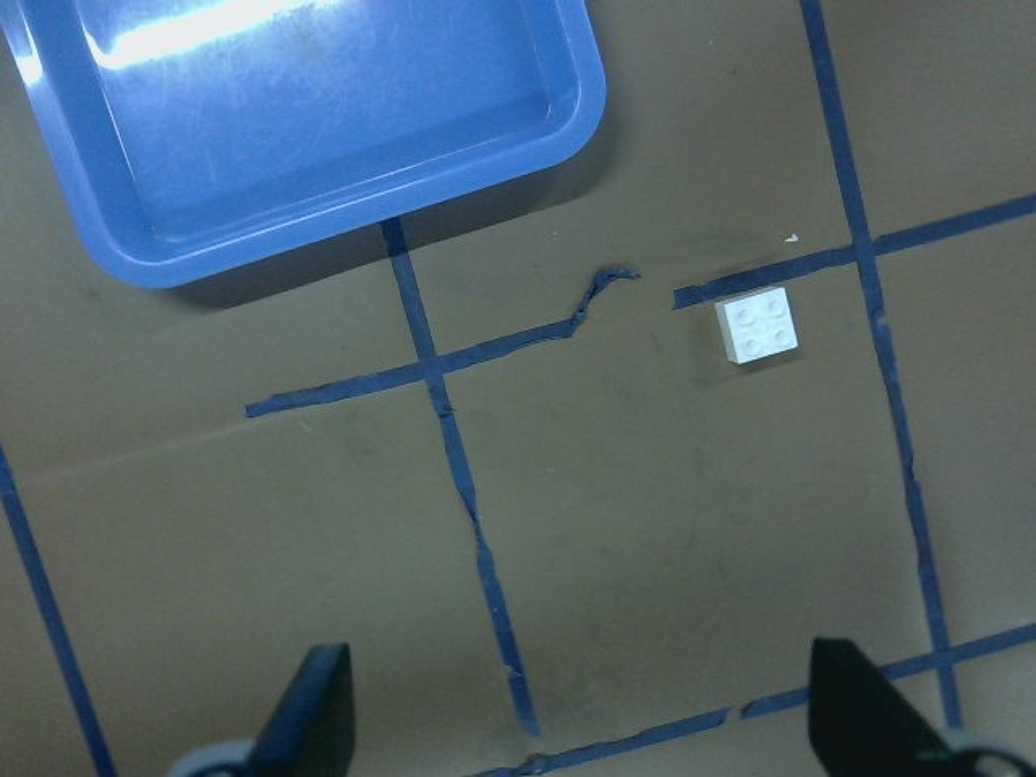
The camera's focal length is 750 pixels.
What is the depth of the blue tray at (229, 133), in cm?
35.8
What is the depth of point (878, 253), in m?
0.402
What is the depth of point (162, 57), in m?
0.382
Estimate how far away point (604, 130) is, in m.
0.392
